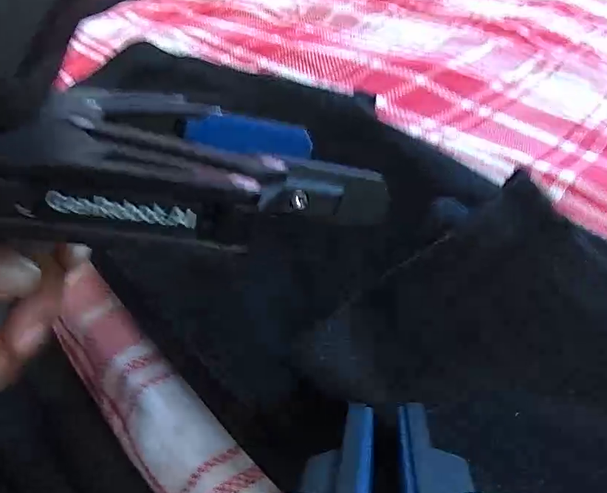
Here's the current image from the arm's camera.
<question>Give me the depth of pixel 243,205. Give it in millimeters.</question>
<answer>105 millimeters</answer>
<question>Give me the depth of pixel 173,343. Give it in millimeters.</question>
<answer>181 millimeters</answer>
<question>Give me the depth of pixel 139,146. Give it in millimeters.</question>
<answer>120 millimeters</answer>
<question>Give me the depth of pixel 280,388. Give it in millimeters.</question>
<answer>153 millimeters</answer>
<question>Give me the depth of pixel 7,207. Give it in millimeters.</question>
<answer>90 millimeters</answer>
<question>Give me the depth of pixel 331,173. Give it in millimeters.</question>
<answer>142 millimeters</answer>
